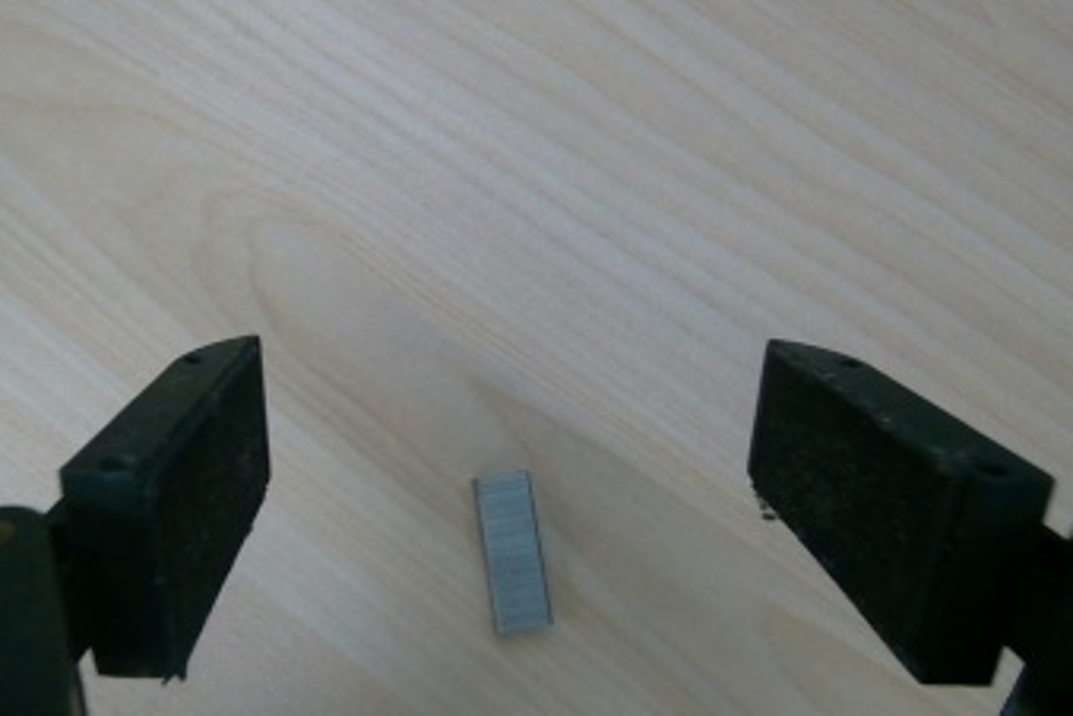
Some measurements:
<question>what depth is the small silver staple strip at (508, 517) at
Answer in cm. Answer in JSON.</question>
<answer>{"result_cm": 15.6}</answer>
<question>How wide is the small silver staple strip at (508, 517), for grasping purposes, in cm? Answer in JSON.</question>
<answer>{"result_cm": 1.3}</answer>
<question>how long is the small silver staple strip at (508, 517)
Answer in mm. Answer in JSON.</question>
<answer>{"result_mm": 34}</answer>
